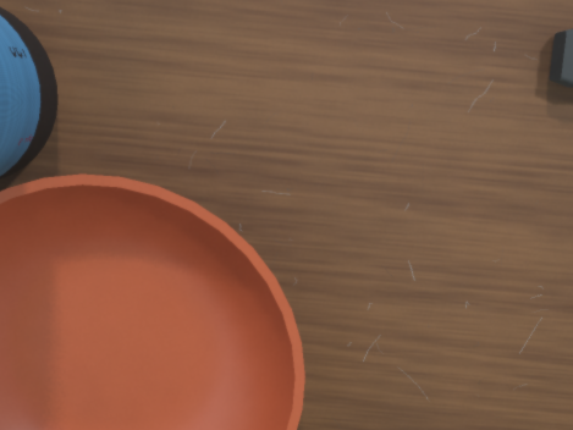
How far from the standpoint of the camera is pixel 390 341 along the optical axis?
220 millimetres

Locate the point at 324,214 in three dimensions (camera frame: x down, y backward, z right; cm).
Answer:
(0.0, -21.1, 1.2)

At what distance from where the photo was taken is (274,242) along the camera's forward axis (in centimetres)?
21.3

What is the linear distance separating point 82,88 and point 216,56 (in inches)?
1.71

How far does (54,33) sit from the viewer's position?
0.201 m

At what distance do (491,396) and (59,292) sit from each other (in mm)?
151

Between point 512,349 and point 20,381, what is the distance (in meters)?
0.167

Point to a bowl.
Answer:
(98, 356)

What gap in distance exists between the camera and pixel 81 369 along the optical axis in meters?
0.217

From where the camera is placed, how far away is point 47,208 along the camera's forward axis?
0.632 ft

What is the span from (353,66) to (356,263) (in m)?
0.064

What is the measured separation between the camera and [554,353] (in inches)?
8.68

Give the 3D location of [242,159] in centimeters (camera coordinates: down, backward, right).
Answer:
(-1.8, -20.8, -1.4)

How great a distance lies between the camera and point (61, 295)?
8.37 inches

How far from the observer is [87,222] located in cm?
20.1
